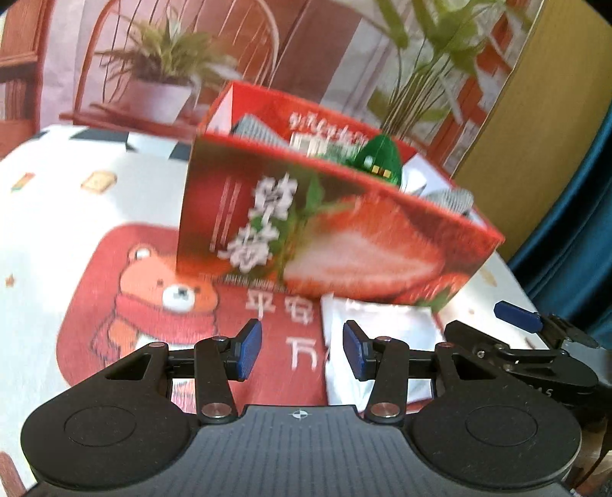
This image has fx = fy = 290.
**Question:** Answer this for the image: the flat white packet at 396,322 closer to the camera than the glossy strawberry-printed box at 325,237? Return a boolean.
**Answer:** False

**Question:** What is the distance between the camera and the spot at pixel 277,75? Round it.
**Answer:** 0.46 m

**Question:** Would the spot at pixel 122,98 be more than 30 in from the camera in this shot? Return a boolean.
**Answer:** False

